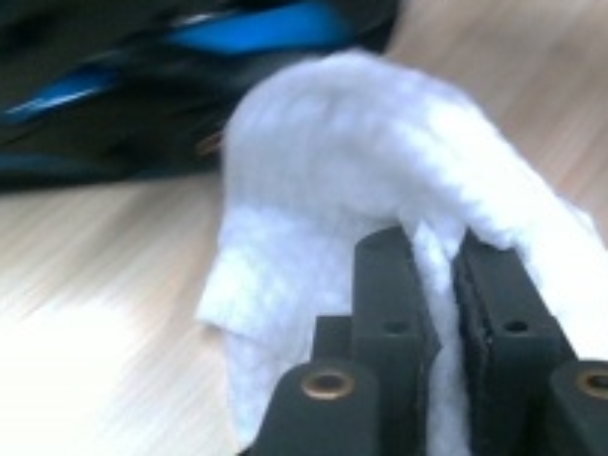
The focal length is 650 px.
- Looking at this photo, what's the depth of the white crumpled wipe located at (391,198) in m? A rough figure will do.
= 0.08
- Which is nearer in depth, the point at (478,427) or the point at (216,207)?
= point at (478,427)
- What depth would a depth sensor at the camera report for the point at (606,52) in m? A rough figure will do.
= 0.17
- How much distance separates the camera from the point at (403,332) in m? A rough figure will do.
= 0.06
